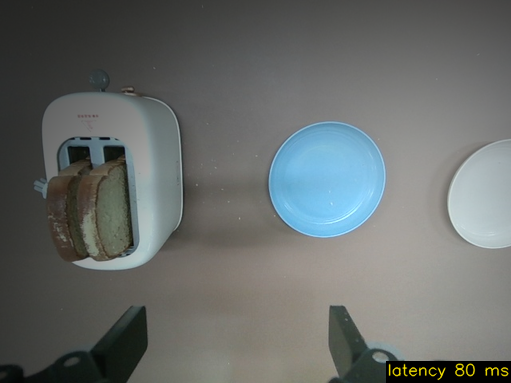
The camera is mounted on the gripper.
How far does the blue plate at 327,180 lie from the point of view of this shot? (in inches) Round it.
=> It's roughly 21in from the lens.
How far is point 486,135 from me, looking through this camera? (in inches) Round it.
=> Roughly 21in.
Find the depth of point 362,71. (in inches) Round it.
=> Roughly 20in.
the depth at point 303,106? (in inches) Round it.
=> 20in.
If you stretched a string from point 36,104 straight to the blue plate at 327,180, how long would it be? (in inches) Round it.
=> Just about 20in.
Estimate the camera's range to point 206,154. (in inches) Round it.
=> Approximately 21in.
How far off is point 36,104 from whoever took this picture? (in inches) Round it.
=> Roughly 20in from the viewpoint.
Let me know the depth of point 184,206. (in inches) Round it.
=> It's roughly 21in from the lens.
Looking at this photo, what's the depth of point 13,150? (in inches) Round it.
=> 20in from the camera.
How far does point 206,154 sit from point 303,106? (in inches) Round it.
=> They're about 7in apart.
